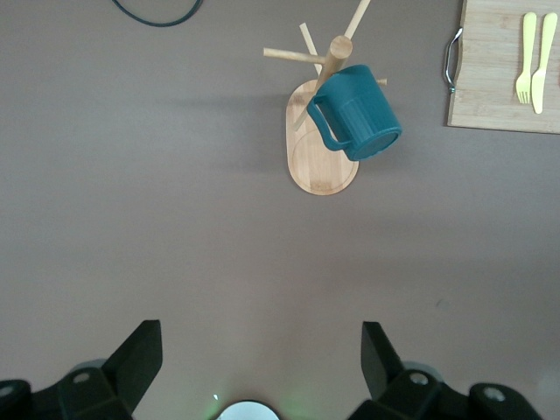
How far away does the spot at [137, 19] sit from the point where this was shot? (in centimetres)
Roughly 64.0 centimetres.
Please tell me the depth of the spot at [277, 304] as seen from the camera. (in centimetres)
Roughly 71.2 centimetres.
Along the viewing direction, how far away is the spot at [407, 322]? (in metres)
Roughly 0.714 metres.
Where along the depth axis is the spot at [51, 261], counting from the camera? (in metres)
Roughly 0.707 metres.
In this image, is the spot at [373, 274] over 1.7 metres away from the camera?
No.
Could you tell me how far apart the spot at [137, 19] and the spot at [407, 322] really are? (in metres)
Roughly 0.809 metres.
